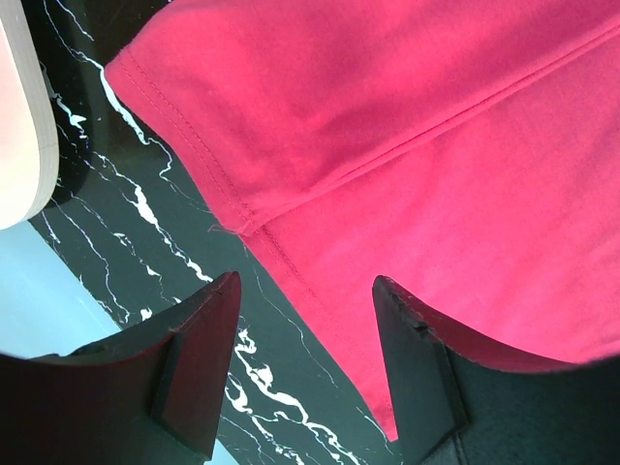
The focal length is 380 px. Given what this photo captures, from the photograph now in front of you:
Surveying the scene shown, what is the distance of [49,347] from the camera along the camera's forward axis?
1.028 ft

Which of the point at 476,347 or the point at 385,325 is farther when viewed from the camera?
the point at 385,325

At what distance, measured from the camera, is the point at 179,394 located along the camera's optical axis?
0.084m

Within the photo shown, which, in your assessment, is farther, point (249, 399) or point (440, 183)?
point (249, 399)

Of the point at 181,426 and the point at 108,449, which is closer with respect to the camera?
the point at 108,449

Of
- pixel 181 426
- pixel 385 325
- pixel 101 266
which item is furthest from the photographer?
pixel 101 266

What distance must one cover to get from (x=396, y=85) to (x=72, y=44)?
192 millimetres

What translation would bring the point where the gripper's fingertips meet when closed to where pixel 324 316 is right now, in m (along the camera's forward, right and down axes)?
(0.106, 0.010, 0.035)

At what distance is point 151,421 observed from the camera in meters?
0.070

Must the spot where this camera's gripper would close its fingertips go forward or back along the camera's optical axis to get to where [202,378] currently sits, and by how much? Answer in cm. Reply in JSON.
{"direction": "back", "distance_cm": 4.8}

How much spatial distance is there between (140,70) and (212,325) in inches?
5.95

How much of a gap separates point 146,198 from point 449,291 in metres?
0.205

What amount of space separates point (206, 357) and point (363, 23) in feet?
0.514

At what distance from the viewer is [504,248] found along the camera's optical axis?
0.657 feet

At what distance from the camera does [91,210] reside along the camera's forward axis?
10.85 inches

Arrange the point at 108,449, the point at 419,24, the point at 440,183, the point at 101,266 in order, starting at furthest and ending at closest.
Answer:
the point at 101,266
the point at 440,183
the point at 419,24
the point at 108,449

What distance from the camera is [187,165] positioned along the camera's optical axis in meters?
0.213

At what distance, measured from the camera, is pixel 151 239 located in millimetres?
270

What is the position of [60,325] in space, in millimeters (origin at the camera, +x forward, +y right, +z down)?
(325, -218, 77)

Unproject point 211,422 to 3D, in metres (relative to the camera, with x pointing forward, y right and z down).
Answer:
(0.112, -0.030, 0.056)

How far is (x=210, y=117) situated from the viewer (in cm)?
20.3

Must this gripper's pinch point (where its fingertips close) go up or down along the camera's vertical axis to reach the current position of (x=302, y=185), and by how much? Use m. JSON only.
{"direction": "up", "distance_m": 0.048}

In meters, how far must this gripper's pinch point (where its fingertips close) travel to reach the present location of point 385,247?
0.085

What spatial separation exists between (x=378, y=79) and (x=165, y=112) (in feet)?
0.371

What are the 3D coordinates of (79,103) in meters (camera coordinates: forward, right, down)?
(0.238, -0.147, -0.085)

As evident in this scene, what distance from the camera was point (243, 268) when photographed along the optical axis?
0.258 metres

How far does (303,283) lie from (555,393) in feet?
0.673
